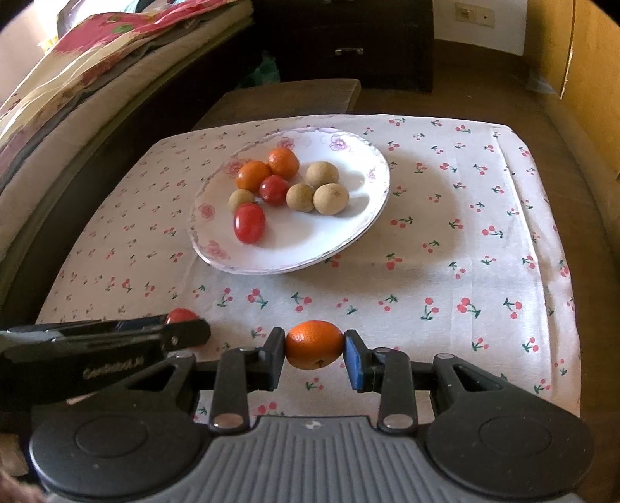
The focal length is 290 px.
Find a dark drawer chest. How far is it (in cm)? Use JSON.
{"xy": [379, 42], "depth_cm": 70.0}
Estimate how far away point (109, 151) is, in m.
0.385
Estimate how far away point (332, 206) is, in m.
0.236
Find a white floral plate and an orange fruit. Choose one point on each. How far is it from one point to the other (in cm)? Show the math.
White floral plate: pixel (295, 240), depth ≈ 24.5 cm
Orange fruit: pixel (313, 344), depth ≈ 13.1 cm
Gap across the image ≈ 6.2 cm
Depth gap = 24.5 − 13.1 = 11.4 cm
Straight-line distance = √(gap across the image² + depth gap²) = √(6.2² + 11.4²) = 13.0 cm
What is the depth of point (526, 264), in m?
0.185
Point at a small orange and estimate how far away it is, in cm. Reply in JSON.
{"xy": [252, 171], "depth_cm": 26.5}
